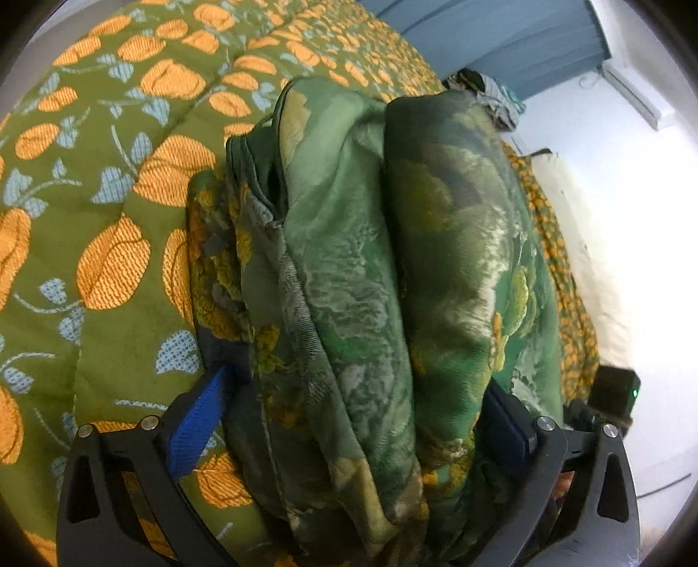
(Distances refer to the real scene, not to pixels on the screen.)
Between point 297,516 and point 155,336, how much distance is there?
8.6 cm

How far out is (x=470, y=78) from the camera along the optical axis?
1.565 m

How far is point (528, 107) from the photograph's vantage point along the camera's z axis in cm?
167.5

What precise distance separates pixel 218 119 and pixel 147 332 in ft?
0.430

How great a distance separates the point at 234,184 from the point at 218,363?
0.070 m

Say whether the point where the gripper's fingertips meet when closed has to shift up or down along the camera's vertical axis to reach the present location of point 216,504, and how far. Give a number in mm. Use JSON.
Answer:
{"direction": "down", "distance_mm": 53}

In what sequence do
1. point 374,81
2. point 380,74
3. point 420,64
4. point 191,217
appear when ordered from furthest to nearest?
point 420,64
point 380,74
point 374,81
point 191,217

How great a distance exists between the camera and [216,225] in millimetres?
100

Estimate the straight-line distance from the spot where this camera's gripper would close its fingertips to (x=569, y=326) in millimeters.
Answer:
1426

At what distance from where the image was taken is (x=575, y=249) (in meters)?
1.142

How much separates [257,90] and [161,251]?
0.489ft

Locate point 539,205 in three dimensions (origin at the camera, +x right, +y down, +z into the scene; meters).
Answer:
(1.054, -0.462, 1.150)

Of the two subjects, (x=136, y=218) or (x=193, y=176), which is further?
(x=193, y=176)

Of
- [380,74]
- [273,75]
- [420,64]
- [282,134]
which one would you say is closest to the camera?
[282,134]

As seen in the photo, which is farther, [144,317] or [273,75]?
[273,75]

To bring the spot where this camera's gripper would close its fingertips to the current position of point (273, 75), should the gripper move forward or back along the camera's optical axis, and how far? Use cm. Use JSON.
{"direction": "forward", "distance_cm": 4.2}

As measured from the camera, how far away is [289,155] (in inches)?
2.99

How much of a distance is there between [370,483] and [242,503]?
0.067 m

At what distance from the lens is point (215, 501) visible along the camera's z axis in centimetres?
7.5

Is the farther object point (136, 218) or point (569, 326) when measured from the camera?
point (569, 326)

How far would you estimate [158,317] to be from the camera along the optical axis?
87 mm

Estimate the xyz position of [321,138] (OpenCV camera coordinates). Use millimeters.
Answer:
(-9, -51, 81)

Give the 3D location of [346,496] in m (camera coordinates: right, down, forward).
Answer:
(0.000, 0.060, 0.061)

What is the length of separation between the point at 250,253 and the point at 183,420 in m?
0.059

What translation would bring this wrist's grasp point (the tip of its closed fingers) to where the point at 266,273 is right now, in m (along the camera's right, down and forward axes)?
(-0.025, -0.040, -0.047)

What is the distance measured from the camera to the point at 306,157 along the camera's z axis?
79 mm

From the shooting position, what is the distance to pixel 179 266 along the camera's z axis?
9.9 centimetres
